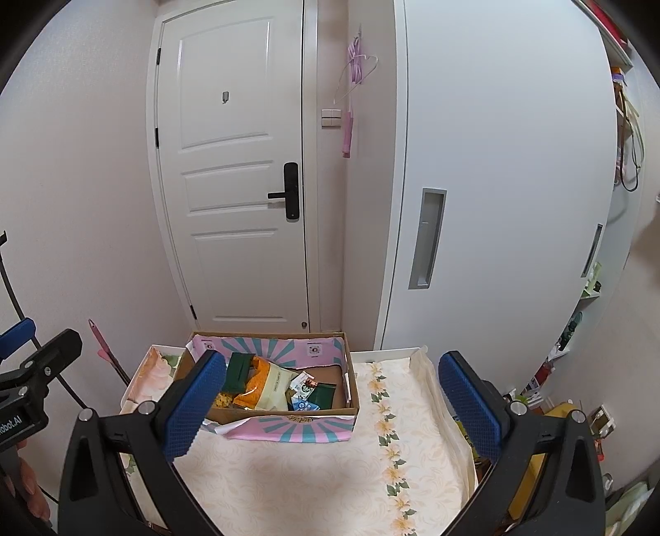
From the lens, the point at (125,215) is about 32.4 inches away.
Looking through the camera, the point at (386,221) is about 16.7 inches away.
Seen from the camera, the point at (209,191) lies at a depth of 42.4 inches.
The depth of the point at (293,119) is 36.7 inches.
The camera sees the point at (401,185) at a depth of 14.6 inches.
Of the point at (196,466) and the point at (152,212), the one nearer the lens is the point at (196,466).
The point at (125,215) lies at a distance from the point at (196,466) of about 41.8 inches.
